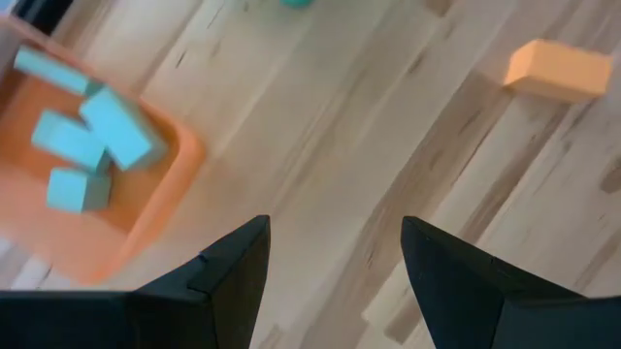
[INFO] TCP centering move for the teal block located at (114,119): left by 16 centimetres, up by 2 centimetres
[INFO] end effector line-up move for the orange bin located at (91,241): left by 20 centimetres, down by 9 centimetres
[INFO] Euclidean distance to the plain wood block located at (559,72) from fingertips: 24 centimetres
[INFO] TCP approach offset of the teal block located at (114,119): 14 centimetres
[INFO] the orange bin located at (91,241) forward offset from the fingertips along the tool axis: 13 centimetres
